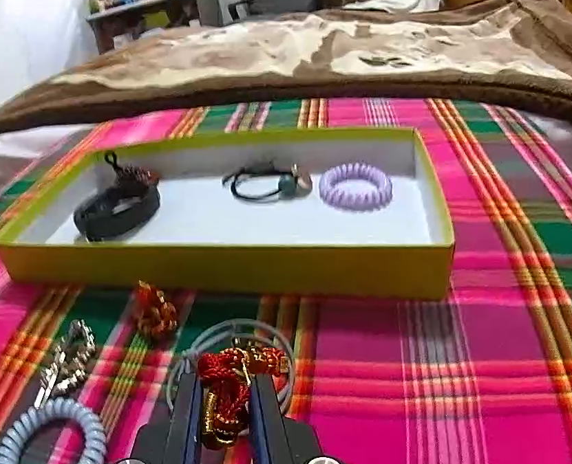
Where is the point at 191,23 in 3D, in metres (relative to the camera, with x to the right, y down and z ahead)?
(-0.519, -1.271, 2.283)

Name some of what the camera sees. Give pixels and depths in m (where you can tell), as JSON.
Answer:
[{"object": "brown-blanketed bed", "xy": [362, 53], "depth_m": 1.011}, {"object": "small dark charm", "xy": [131, 174], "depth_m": 0.323}, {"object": "purple coil tie", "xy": [354, 187]}, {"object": "black band", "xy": [114, 215]}, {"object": "black hair tie", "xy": [259, 183]}, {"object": "yellow tray", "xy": [224, 271], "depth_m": 0.211}]

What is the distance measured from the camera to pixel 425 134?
37.6 cm

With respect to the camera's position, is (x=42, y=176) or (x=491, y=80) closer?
(x=42, y=176)

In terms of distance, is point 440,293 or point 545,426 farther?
point 440,293

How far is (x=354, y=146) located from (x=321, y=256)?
0.148 meters

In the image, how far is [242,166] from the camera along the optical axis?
33.8 centimetres

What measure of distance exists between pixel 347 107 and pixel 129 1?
2447 mm

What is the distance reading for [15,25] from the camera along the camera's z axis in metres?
1.575

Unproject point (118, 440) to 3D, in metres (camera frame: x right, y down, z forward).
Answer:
(-0.068, 0.086, 0.150)

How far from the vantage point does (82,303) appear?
0.740ft

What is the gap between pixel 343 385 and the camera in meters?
0.168

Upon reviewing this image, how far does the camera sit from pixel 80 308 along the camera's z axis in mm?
222

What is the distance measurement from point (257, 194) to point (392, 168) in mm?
104

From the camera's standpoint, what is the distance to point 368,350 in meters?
0.183

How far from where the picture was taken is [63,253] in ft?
0.725

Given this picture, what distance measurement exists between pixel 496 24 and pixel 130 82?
1.373 m

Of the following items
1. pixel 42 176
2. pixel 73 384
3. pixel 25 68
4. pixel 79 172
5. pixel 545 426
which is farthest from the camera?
pixel 25 68
